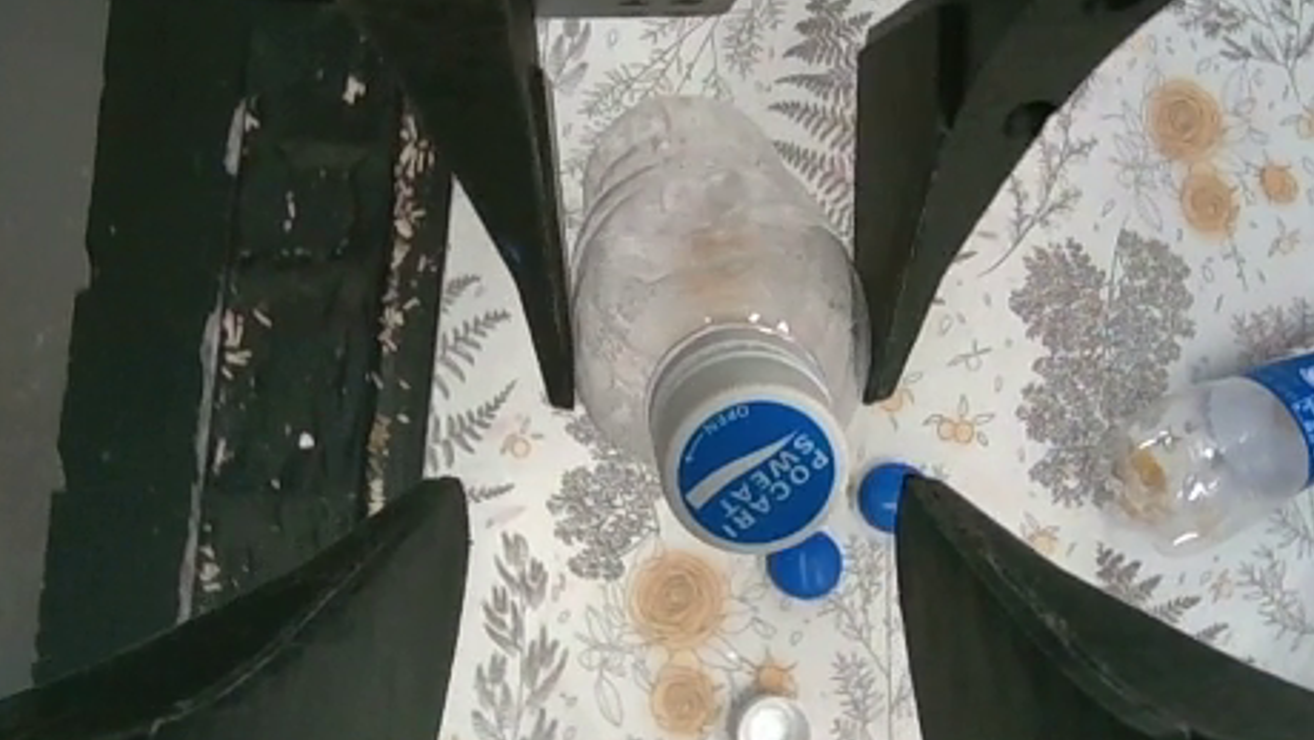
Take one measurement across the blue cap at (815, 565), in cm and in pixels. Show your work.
Physical size ≈ 3.1 cm
Edges: (774, 585), (841, 554)
Size in pixels = sqrt((841 - 774)^2 + (585 - 554)^2) = 74 px
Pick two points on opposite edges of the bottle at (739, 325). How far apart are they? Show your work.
Physical size ≈ 5.6 cm
Edges: (575, 325), (864, 325)
Size in pixels = 864 - 575 = 289 px
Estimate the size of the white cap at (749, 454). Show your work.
Physical size ≈ 3.9 cm
Edges: (706, 330), (783, 548)
Size in pixels = sqrt((783 - 706)^2 + (548 - 330)^2) = 231 px
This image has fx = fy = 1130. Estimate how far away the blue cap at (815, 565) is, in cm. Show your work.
Distance = focal length * physical size / size in pixels = 1130 * 3.1 / 74 = 47.3 cm
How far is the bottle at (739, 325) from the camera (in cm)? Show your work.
Distance = focal length * physical size / size in pixels = 1130 * 5.6 / 289 = 21.9 cm
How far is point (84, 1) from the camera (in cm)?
46.3
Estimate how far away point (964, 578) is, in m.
0.110
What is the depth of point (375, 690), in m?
0.103
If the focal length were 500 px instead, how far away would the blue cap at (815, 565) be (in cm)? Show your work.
Distance = focal length * physical size / size in pixels = 500 * 3.1 / 74 = 20.9 cm
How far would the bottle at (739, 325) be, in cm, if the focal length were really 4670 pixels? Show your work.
Distance = focal length * physical size / size in pixels = 4670 * 5.6 / 289 = 90.5 cm
